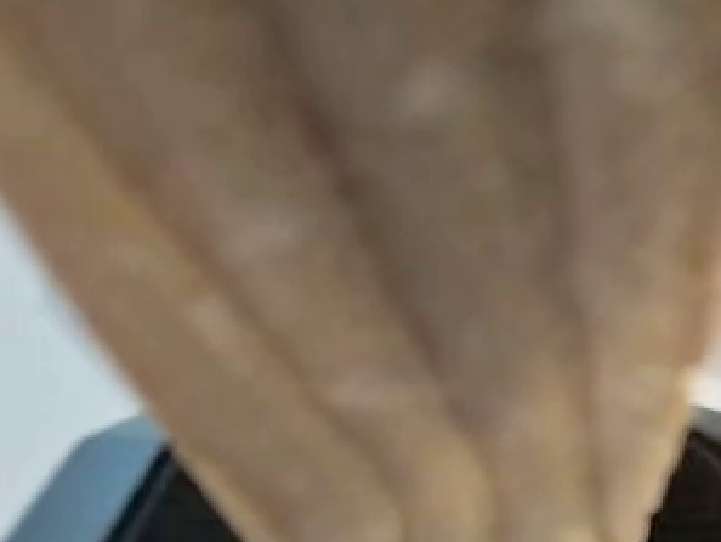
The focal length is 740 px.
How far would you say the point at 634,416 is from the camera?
53 mm

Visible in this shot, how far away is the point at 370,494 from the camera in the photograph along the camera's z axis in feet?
0.18

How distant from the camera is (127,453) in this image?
0.227 ft

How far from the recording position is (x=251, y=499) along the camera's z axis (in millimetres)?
57

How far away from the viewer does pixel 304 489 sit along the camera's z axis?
5.6cm

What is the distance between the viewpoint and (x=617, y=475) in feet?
0.18

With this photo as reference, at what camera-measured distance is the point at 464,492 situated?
0.06 metres

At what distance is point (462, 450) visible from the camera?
54mm
